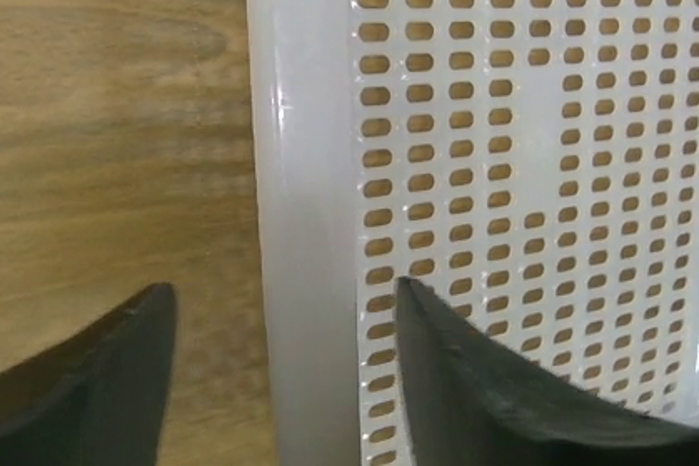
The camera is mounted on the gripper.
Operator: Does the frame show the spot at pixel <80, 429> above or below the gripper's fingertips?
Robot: below
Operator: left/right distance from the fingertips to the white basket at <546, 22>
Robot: right 8.8 cm
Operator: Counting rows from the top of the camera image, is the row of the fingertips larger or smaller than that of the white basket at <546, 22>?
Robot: larger
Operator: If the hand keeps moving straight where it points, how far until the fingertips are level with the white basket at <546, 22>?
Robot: 11.3 cm
